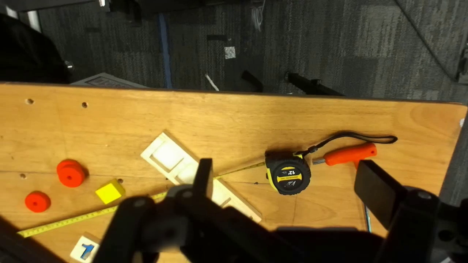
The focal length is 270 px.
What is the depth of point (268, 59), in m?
1.26
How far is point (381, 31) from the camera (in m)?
1.23
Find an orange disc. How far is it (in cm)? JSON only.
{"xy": [38, 200], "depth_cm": 43.9}
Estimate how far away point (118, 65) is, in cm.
127.3
